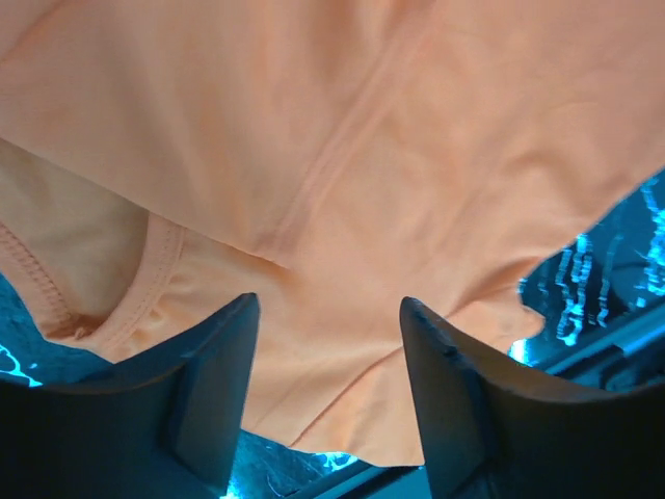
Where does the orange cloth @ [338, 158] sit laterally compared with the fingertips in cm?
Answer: right 0.3 centimeters
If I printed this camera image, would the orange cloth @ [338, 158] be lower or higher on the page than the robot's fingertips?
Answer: higher
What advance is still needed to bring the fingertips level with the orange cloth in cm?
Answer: 8.6 centimeters
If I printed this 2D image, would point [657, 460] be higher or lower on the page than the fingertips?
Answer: lower
